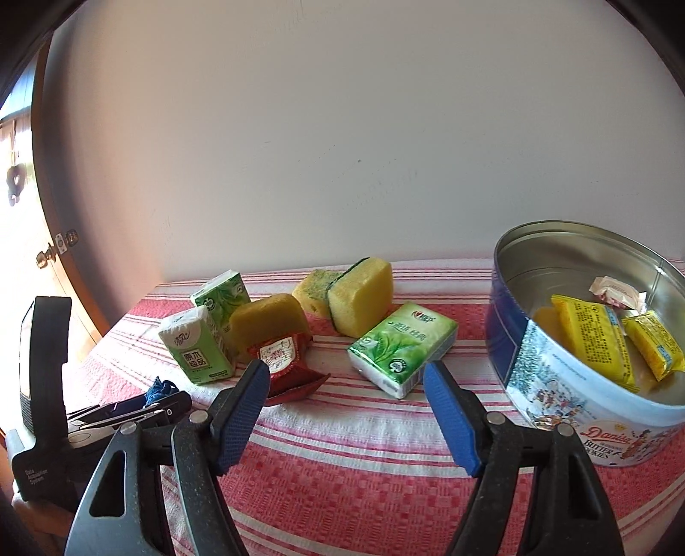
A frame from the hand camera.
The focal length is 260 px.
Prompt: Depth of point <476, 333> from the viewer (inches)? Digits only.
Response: 8.3

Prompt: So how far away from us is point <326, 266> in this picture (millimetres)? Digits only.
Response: 381

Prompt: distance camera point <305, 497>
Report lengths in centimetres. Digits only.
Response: 12.2

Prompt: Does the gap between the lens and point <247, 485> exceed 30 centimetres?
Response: no

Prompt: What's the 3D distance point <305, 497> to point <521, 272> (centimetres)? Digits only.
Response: 28.3

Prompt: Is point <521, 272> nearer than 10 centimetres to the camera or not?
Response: no

